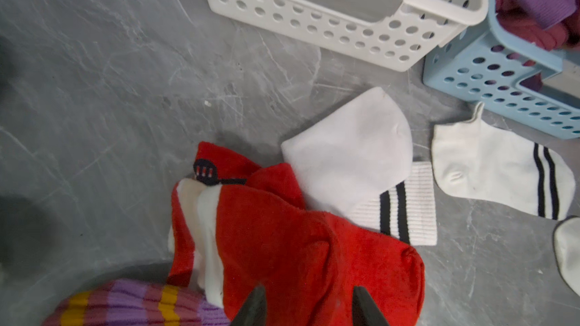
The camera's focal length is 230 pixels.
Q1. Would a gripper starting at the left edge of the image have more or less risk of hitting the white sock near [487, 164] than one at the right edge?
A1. Less

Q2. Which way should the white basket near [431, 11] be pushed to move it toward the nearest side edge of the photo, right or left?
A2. Right

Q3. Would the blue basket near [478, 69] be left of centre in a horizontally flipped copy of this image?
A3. Yes

